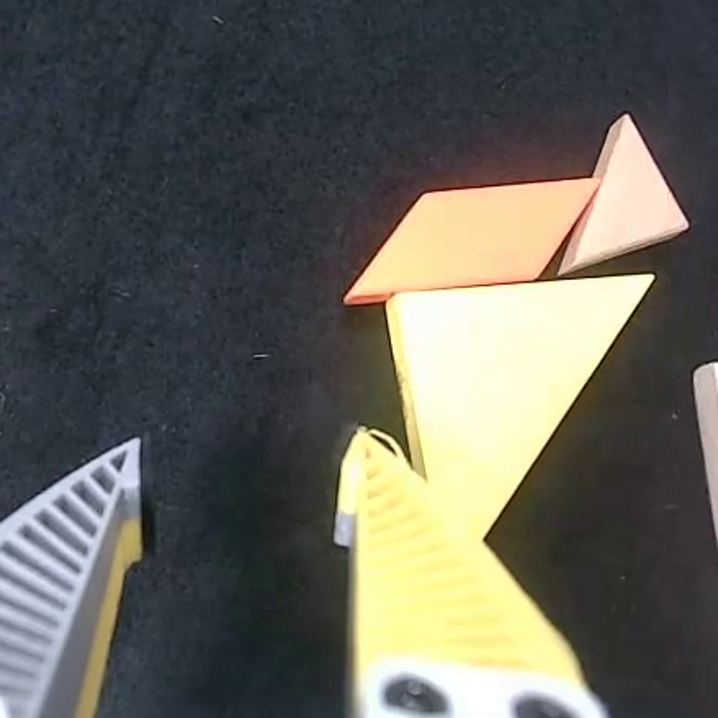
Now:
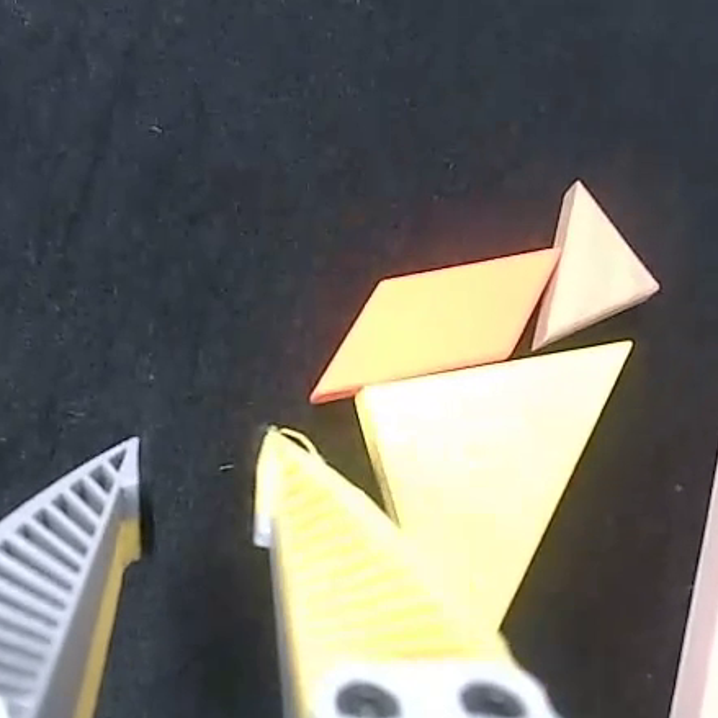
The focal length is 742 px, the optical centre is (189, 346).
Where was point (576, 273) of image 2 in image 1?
[611, 205]
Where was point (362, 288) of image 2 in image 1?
[404, 199]
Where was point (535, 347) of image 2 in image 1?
[562, 271]
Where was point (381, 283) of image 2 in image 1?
[423, 197]
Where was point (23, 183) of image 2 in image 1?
[82, 63]
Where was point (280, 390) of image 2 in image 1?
[317, 290]
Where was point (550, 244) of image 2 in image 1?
[590, 174]
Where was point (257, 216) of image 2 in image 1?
[310, 119]
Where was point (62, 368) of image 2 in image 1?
[111, 250]
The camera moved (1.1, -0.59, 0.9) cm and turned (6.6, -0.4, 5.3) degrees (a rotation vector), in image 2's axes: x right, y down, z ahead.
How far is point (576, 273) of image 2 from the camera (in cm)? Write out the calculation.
In image 1: (611, 205)
Lens distortion: small
With the camera's turn undone = (611, 205) rotated by (-6.6, 0.4, -5.3) degrees = (599, 254)
Shift in x = 599 - 576 = 23 px
Pixels from centre = 599 - 189 = 410 px
Depth = (focal length * move right - pixels from centre * move ahead) / shift = (742 * 1.1 - 410 * 0.9) / 23 = (816.2 - 369) / 23 = 447.2 / 23 = 19.4 cm
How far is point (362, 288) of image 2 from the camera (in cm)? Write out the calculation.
In image 1: (404, 199)
Lens distortion: small
With the camera's turn undone = (404, 199) rotated by (-6.6, 0.4, -5.3) degrees = (395, 267)
Shift in x = 395 - 362 = 33 px
Pixels from centre = 395 - 189 = 206 px
Depth = (focal length * move right - pixels from centre * move ahead) / shift = (742 * 1.1 - 206 * 0.9) / 33 = (816.2 - 185.4) / 33 = 630.8 / 33 = 19.1 cm
